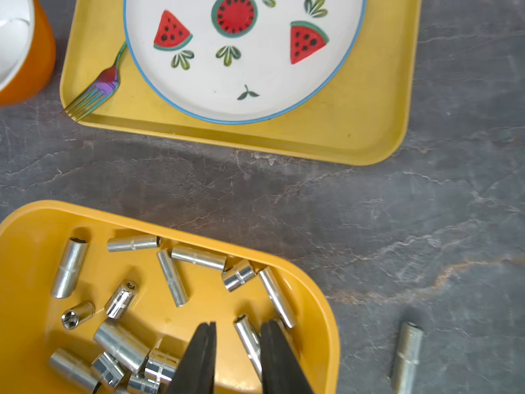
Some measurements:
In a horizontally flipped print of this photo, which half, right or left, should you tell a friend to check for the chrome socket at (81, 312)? right
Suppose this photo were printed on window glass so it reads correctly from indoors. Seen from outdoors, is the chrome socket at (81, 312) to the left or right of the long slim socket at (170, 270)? right
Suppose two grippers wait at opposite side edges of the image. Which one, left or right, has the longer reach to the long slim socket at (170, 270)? right
